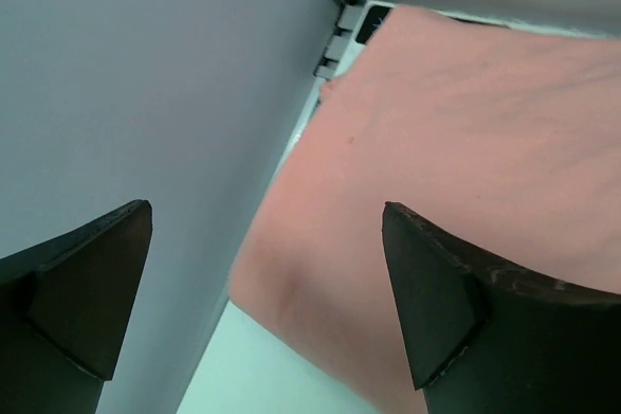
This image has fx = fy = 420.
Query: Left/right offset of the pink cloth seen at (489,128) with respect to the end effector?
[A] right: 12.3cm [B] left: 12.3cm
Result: [A] right: 12.3cm
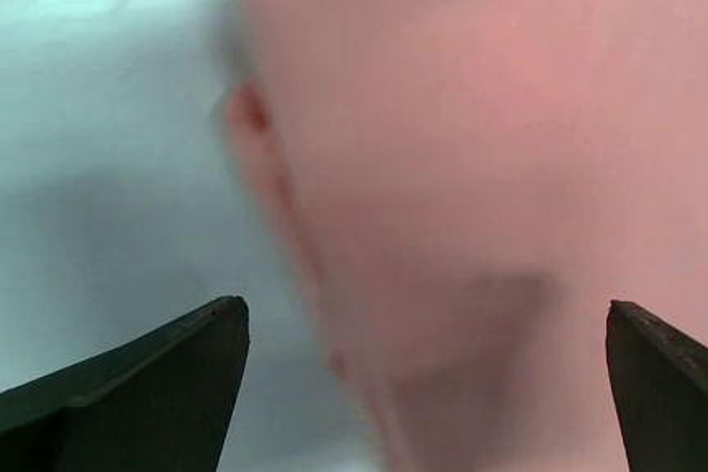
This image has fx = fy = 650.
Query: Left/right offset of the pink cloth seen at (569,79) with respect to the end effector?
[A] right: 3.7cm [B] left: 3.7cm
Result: [A] right: 3.7cm
